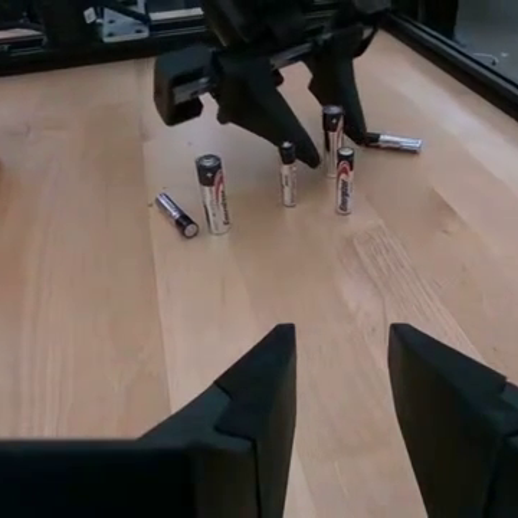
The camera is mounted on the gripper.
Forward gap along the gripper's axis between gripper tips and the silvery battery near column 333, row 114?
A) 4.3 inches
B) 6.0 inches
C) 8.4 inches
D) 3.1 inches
C) 8.4 inches
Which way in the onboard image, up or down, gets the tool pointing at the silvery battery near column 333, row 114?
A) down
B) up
B) up
